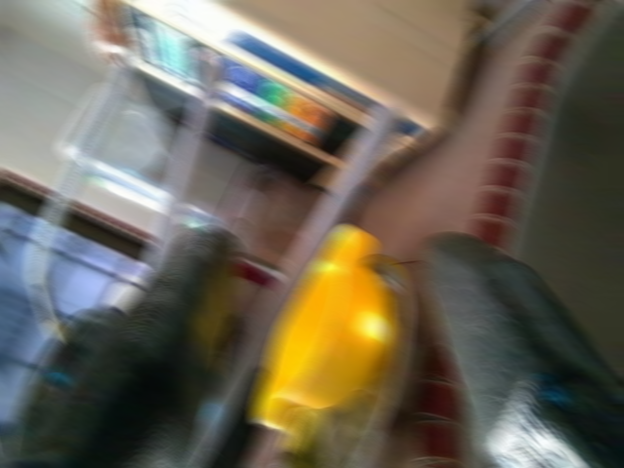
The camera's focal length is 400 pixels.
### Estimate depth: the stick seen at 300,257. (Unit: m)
0.108 m

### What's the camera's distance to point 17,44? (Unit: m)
0.897 m

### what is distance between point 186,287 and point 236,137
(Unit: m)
0.421 m

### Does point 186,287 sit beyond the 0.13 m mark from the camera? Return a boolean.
False

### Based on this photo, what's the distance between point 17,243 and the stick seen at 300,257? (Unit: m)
1.055 m

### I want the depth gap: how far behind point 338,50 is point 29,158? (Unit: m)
0.579 m

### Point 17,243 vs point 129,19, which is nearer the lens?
Point 129,19

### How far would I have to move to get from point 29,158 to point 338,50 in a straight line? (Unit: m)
0.863 m

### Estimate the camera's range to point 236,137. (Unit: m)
0.467 m

